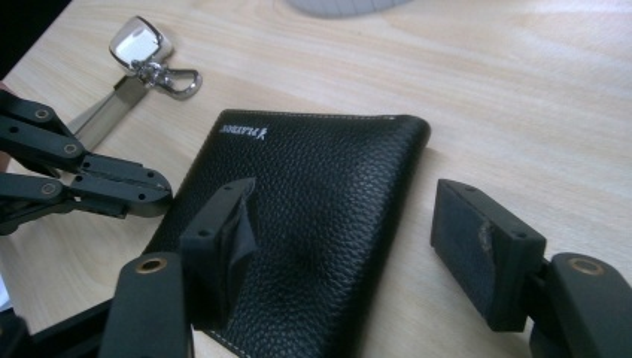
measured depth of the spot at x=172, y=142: 20 centimeters
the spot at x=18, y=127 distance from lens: 15 centimeters
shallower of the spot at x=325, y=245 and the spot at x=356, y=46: The spot at x=325, y=245
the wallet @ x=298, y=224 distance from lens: 12 centimeters
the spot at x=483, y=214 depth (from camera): 7 centimeters
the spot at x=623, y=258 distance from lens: 9 centimeters
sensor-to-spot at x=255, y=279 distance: 12 centimeters
